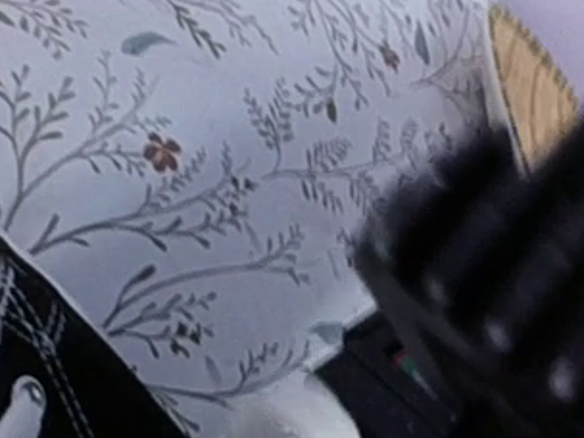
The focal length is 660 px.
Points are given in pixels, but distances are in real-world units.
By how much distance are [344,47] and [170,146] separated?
0.439 feet

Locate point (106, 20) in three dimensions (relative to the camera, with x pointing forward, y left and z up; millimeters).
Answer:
(197, 58, 64)

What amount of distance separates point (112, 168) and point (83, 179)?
0.036 ft

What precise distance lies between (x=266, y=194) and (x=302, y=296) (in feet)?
0.127

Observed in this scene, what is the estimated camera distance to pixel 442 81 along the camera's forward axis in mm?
386

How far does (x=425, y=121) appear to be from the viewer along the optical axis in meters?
0.352

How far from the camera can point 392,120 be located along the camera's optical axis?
0.323m

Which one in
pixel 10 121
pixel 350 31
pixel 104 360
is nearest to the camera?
pixel 104 360

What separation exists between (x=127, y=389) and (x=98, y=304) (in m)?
0.038

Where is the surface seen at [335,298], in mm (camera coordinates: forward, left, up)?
(248, -16, -30)

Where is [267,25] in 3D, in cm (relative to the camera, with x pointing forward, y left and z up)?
(26.3, 1.0, 8.0)

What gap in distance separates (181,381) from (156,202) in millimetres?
54

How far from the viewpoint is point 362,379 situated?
118 mm

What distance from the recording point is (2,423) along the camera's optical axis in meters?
0.104

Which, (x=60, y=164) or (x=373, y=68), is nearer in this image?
(x=60, y=164)

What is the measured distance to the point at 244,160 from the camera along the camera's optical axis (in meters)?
0.229

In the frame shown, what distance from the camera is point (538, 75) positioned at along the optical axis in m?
0.481

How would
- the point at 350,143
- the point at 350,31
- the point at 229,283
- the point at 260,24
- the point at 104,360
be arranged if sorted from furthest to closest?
the point at 350,31, the point at 350,143, the point at 260,24, the point at 229,283, the point at 104,360

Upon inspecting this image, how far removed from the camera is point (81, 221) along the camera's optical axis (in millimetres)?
172

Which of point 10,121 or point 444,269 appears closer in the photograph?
point 444,269

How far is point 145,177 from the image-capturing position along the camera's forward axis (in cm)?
19.3

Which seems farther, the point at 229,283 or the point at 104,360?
the point at 229,283

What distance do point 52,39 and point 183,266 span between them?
0.258 feet
